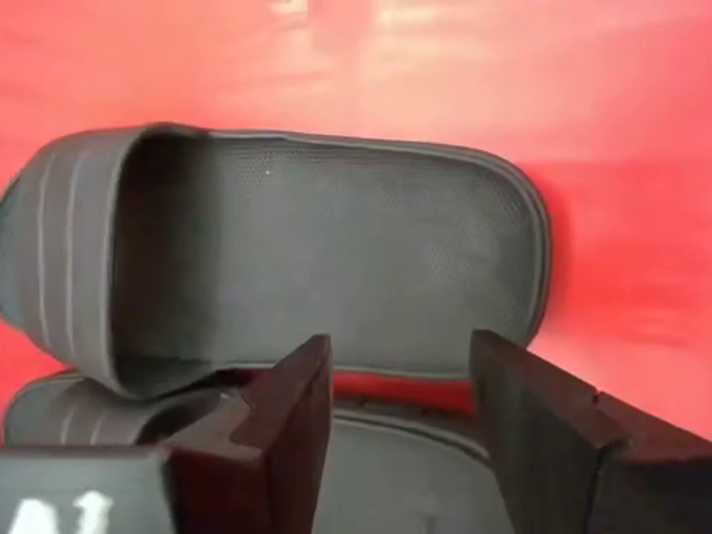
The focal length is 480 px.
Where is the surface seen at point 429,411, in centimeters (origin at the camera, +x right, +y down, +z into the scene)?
(2.5, 5.0, 16.5)

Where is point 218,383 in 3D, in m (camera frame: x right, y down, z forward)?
(-0.051, 0.044, 0.179)

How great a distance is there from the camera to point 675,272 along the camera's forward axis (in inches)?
5.61

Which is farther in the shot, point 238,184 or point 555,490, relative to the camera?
point 238,184

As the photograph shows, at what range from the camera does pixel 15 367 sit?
24.1 centimetres

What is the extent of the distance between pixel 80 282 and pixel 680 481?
0.528 feet

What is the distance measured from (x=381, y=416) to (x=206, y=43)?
0.16m

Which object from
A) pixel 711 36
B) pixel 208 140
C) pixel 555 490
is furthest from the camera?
pixel 208 140

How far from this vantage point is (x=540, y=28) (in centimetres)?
15.0

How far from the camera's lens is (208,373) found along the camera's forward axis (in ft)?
0.58

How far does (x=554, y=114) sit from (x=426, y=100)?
0.138 ft

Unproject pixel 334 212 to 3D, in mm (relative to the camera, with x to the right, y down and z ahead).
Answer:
(-7, -18, 163)

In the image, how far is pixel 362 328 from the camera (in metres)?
0.16

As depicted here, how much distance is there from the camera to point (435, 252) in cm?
15.5

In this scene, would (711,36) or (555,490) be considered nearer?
(555,490)

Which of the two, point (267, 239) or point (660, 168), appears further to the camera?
point (267, 239)

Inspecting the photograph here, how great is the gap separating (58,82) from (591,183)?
0.23 m

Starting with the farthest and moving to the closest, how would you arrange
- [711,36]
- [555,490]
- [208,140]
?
1. [208,140]
2. [711,36]
3. [555,490]

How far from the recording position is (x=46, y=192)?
159mm

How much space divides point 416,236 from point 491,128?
0.04 metres

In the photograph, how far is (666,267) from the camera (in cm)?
14.3

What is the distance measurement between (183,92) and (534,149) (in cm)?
14.0

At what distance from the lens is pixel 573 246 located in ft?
0.51
